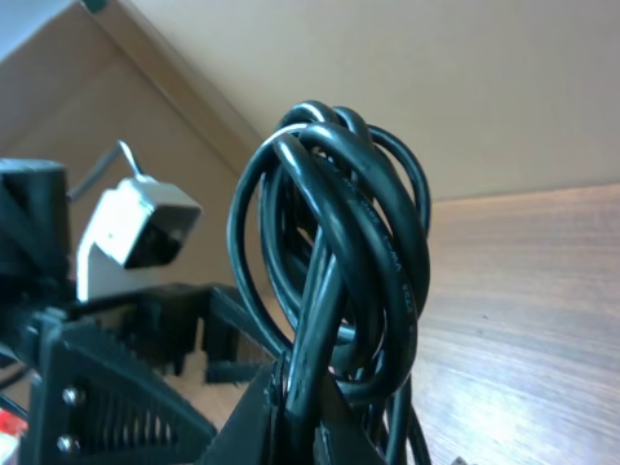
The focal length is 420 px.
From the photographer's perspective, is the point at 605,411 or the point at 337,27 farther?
the point at 337,27

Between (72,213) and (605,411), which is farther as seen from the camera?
(72,213)

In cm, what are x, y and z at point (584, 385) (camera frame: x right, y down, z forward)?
(22.6, 12.6, 34.8)

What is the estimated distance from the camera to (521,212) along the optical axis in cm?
56.6

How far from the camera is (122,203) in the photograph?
0.208m

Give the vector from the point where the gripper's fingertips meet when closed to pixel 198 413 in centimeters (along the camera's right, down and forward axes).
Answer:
(-4.1, 3.7, 6.9)

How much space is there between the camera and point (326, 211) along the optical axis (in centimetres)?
8.4

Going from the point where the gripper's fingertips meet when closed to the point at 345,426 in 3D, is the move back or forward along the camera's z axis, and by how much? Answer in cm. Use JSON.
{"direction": "back", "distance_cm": 3.0}

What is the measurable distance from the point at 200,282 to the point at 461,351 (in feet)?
2.171

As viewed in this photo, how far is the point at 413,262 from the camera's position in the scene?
3.41 inches

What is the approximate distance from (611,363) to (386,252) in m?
0.365

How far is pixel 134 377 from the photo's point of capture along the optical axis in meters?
0.165

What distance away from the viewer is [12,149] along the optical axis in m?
0.836

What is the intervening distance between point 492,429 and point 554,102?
346 millimetres

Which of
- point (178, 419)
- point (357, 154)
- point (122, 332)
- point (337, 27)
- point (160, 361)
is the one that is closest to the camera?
point (357, 154)

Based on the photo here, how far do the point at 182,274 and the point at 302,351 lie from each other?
92.9cm

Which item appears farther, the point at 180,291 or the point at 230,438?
the point at 180,291

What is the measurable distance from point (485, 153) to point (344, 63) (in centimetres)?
24.3

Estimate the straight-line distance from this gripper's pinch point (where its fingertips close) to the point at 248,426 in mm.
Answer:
32

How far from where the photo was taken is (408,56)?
21.40 inches

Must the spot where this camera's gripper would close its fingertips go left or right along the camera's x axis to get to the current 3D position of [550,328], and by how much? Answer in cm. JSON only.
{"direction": "right", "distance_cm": 23.5}

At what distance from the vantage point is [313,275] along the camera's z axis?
8.8 cm

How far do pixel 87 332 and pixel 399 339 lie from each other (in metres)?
0.146

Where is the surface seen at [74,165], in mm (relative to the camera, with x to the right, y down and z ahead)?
(-506, -143, 878)

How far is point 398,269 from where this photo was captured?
3.34 inches

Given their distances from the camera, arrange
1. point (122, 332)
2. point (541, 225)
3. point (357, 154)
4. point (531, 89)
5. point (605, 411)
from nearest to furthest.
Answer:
point (357, 154) < point (122, 332) < point (605, 411) < point (531, 89) < point (541, 225)

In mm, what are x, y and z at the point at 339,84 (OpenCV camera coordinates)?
(47, -239, 677)
